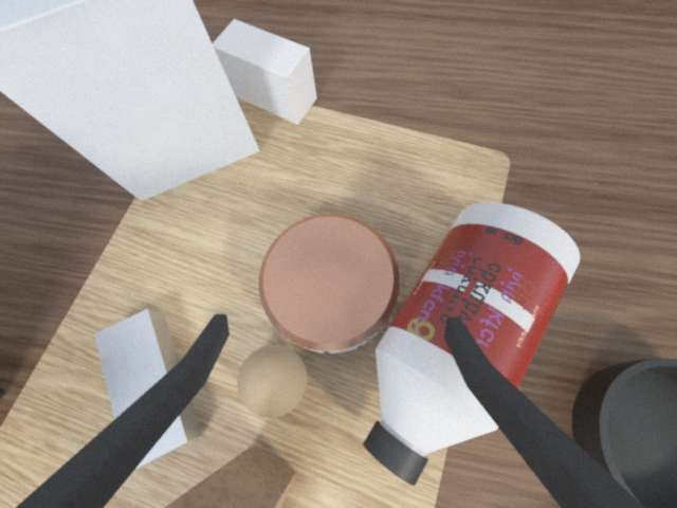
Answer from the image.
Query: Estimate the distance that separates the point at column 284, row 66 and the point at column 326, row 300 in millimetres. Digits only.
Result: 166
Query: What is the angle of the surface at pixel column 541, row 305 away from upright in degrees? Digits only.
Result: 55
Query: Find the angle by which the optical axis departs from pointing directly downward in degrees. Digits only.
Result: 19
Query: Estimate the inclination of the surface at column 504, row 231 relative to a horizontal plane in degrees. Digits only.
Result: 20
